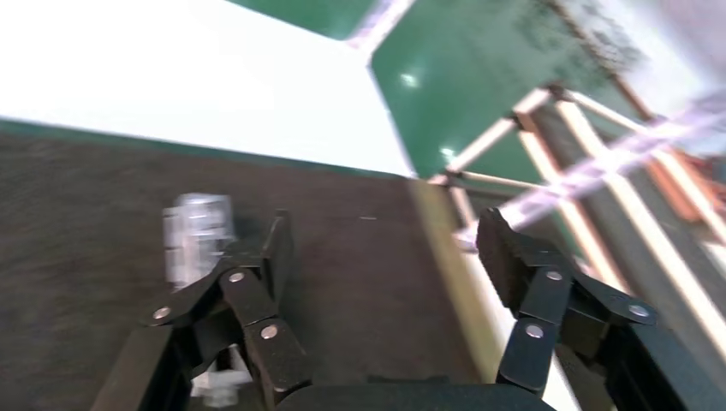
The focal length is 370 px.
In this photo, does point column 470, row 330 lie less than 70 cm from the point the shot was taken from? Return a boolean.
=> true
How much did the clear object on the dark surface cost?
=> The photo doesn't show what the clear object cost, so I can't tell.
Quick one: point column 89, row 211 or point column 32, row 342, which is farther out from the camera? Answer in a sentence.
=> Between point column 32, row 342 and point column 89, row 211, the object deeper in the scene is point column 89, row 211.
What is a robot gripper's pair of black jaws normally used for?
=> Grasping and holding objects
Depth-wise, which is further back, point column 160, row 291 or point column 385, row 161? Answer in a sentence.
=> Out of point column 160, row 291 and point column 385, row 161, the one further from the camera is point column 385, row 161.
How far into the scene is the spot seen at column 85, row 213, counting from the camera in cm? Answer in a sentence.
=> The distance from the camera to the spot seen at column 85, row 213 is 22 cm.
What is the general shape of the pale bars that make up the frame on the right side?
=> Long, thin and straight
